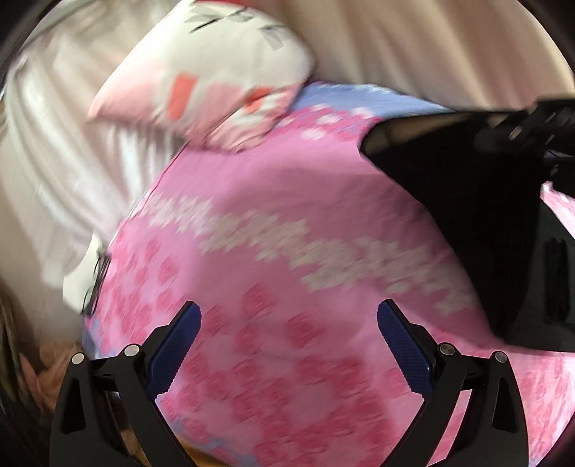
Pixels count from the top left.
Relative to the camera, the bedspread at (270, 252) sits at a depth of 25 cm.
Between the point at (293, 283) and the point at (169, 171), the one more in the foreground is the point at (293, 283).
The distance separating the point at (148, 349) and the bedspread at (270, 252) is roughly 19 cm.
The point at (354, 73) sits 38 cm from the camera.
